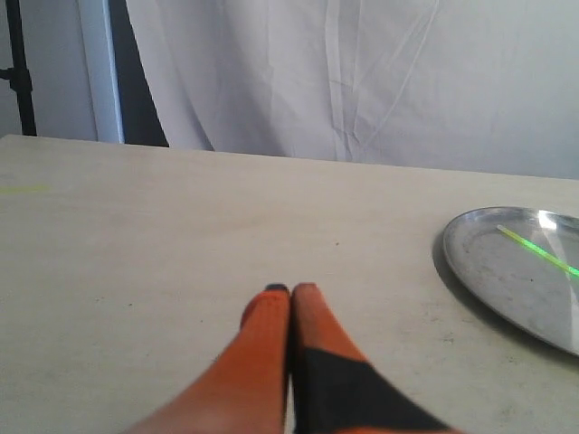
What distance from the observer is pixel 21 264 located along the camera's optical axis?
1.373ft

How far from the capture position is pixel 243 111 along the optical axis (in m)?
0.80

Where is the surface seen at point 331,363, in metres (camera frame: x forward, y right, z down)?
(0.078, 0.008, 0.029)

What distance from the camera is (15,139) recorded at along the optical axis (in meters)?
0.69

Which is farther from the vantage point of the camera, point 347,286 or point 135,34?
point 135,34

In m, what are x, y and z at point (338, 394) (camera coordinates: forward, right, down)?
(0.068, 0.008, 0.030)

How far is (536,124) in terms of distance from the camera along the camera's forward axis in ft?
2.51

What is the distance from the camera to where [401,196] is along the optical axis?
0.60 meters

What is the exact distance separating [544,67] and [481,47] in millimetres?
108

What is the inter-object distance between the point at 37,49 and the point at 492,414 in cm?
111.4

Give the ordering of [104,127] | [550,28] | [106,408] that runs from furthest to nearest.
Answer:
[104,127], [550,28], [106,408]

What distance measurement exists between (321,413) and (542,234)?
21.70 inches

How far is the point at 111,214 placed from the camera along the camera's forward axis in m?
0.51

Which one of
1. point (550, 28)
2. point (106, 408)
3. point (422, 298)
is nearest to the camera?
point (106, 408)

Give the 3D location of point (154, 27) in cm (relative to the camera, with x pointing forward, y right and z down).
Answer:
(74.4, -22.1, -27.9)

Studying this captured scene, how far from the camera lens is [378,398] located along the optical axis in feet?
0.22

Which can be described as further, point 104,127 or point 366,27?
point 104,127

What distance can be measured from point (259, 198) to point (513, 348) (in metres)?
0.32

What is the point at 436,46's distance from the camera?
0.72 metres

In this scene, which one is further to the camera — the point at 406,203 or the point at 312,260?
the point at 406,203

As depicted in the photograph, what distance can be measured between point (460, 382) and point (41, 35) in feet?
3.54

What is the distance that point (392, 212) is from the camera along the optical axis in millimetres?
557

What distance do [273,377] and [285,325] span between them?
0.72 inches
